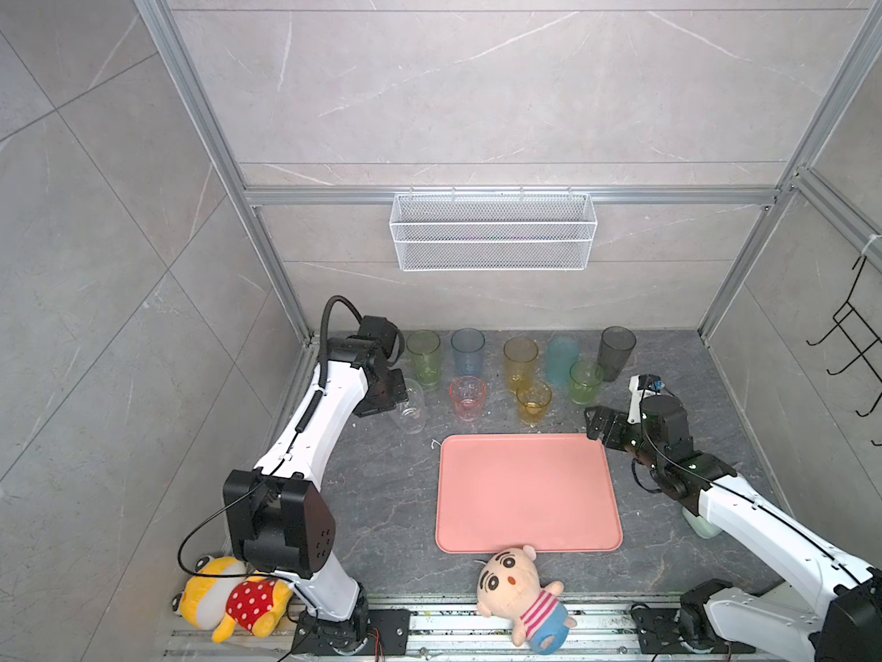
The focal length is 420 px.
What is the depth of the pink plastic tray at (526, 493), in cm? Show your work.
Edges: (436, 493), (615, 493)
Real size ≈ 39.1 cm
Size in pixels = 615 - 436 = 179 px
Depth = focal length × real size / size in pixels = 420 × 39.1 / 179 = 91.7 cm
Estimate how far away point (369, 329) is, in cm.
67.7
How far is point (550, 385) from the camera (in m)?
1.11
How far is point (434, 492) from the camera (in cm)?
91.7
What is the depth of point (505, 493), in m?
0.91
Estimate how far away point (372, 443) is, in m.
1.00
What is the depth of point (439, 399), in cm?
108.1
